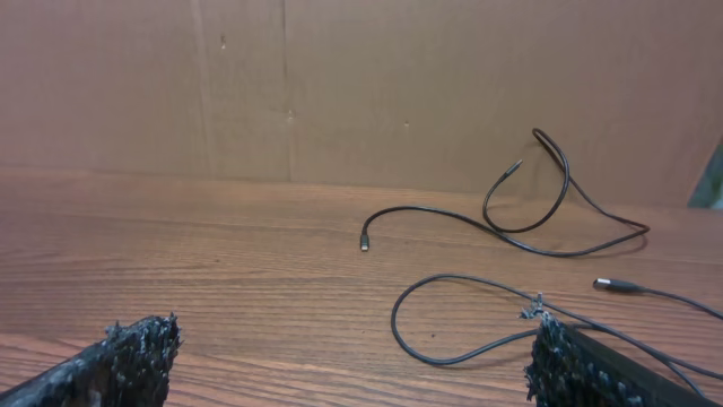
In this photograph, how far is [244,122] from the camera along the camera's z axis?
612 millimetres

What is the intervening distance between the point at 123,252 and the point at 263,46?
1.152 feet

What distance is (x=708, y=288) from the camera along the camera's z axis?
40.3cm

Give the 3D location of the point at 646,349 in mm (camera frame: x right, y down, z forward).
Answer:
(253, 130, 318)

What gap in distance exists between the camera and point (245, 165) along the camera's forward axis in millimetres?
643

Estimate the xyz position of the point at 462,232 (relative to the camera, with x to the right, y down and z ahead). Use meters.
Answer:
(0.143, 0.042, 0.501)

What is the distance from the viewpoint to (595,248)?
18.28 inches

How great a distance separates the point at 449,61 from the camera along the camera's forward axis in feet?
1.768

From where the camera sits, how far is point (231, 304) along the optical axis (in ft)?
1.194

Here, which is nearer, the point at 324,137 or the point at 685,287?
the point at 685,287

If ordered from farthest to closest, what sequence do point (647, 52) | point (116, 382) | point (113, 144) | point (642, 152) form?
point (113, 144), point (642, 152), point (647, 52), point (116, 382)

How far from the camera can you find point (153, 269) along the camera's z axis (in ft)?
1.346

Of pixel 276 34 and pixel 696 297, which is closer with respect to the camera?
pixel 696 297

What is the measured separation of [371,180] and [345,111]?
0.405 feet

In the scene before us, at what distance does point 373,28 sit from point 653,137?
1.479ft

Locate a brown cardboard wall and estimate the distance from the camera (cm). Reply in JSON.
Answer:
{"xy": [338, 78], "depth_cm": 56.8}

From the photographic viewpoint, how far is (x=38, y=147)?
0.674 m

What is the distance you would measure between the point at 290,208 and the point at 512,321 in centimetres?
33.8
